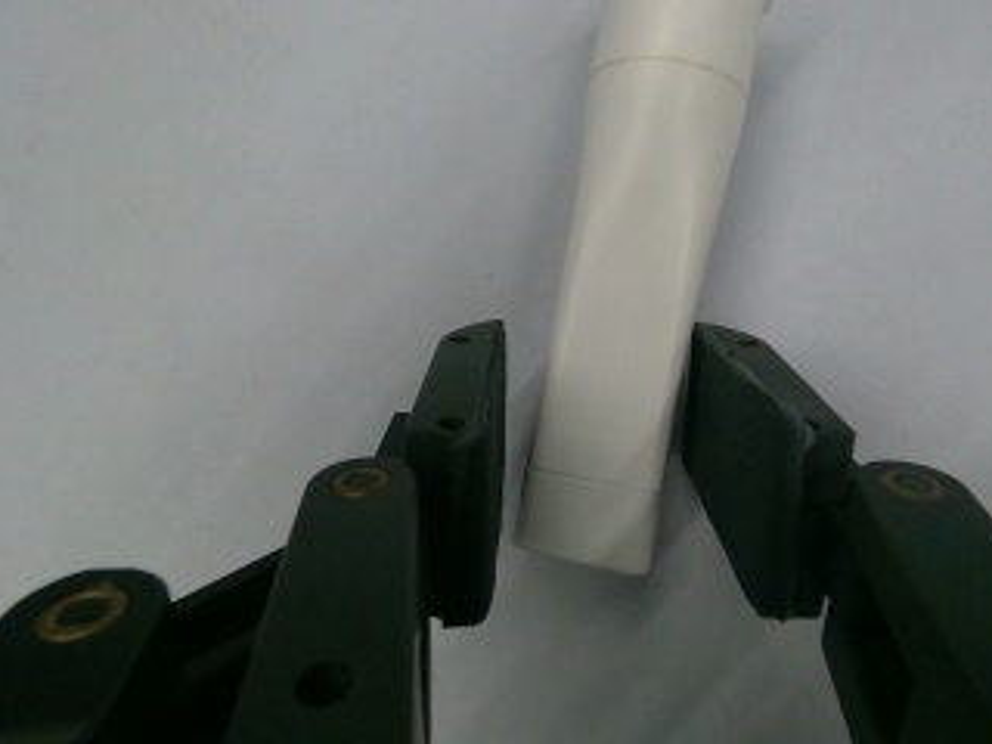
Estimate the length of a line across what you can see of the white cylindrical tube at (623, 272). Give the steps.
True size ~ 1.9 cm
Endpoints: (564, 261), (698, 288)
Size in pixels = sqrt((698 - 564)**2 + (288 - 261)**2) = 137 px
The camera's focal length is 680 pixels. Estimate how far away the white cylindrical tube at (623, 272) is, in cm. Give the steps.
Distance from the camera = focal length * true size / size in pixels = 680 * 1.9 / 137 = 9.4 cm
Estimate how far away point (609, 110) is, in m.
0.10
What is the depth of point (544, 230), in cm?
12.0
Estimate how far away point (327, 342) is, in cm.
12.6
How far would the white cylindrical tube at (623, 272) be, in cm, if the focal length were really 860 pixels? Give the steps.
Distance from the camera = focal length * true size / size in pixels = 860 * 1.9 / 137 = 11.9 cm
